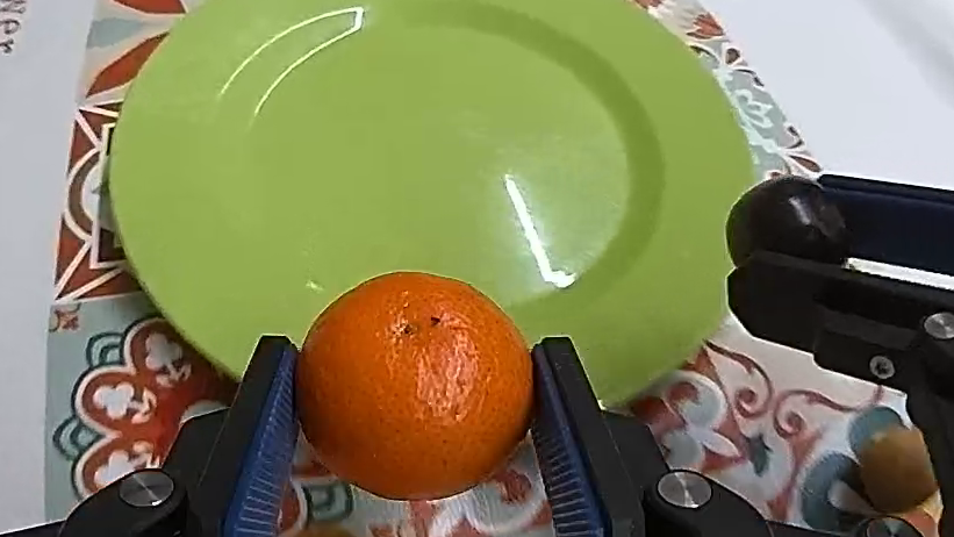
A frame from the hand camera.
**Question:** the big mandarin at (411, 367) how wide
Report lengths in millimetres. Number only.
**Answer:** 37

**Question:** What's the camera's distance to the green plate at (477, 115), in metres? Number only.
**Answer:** 0.259

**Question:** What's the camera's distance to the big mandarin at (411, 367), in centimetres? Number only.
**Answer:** 10.2

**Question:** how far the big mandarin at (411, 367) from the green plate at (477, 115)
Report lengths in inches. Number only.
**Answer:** 6.5

